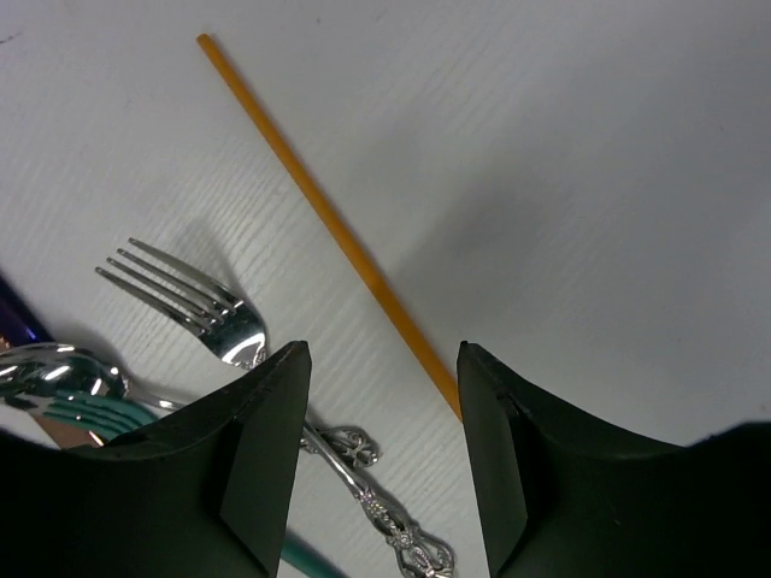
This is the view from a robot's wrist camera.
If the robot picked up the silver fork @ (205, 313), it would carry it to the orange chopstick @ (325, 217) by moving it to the right in the frame.
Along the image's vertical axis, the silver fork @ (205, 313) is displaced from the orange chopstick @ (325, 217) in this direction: down.
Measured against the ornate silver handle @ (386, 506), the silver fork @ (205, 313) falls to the left in the image.
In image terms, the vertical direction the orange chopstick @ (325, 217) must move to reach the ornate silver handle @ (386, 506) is down.
